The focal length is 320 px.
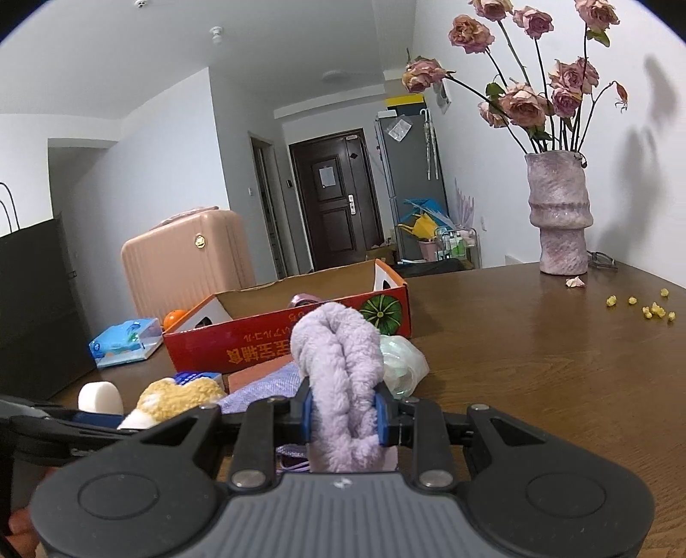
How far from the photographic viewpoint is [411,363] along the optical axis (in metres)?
0.26

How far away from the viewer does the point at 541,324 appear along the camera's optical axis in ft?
1.17

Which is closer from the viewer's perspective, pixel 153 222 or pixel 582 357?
pixel 582 357

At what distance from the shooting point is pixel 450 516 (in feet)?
0.15

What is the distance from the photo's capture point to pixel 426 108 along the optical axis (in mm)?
2634

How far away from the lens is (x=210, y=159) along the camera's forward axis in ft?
8.49

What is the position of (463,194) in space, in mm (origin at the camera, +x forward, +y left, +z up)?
(2123, -877, 847)

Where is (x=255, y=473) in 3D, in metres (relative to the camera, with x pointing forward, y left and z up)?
(0.058, 0.018, -0.034)

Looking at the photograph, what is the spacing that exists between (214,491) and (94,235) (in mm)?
4394

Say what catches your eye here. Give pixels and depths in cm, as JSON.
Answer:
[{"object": "fluffy lilac cloth", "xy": [338, 365], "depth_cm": 12.4}, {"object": "flower vase", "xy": [557, 214], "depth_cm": 47.1}]

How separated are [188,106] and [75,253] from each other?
100.78 inches

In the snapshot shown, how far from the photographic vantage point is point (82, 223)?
298.1 cm

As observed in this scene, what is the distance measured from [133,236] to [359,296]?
11.774 ft

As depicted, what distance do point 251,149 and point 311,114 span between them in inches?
63.01

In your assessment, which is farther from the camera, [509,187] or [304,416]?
[509,187]

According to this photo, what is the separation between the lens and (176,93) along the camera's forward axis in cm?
237.8

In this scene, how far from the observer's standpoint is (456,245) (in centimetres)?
189.2

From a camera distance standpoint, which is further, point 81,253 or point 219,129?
point 81,253
